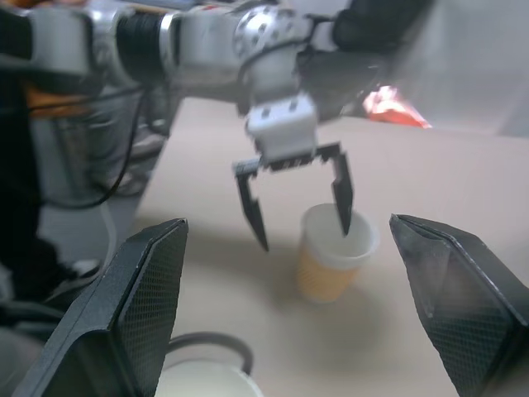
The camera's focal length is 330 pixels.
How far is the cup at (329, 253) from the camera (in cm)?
30.6
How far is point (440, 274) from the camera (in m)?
0.076
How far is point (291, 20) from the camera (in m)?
0.275
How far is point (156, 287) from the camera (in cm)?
7.4
